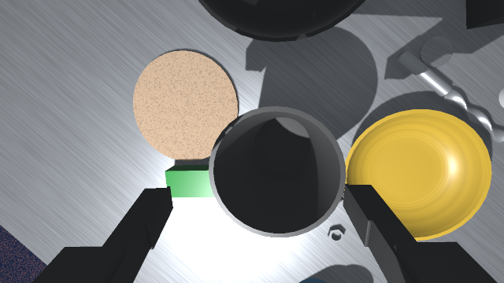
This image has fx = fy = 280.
The distance separating the drill bit located at (448, 93) from the fingertips is 185 mm.
The distance separating the bowl located at (423, 169) from the fingertips is 175 mm.
The distance separating the cup located at (277, 171) from the fingertips is 120 mm.
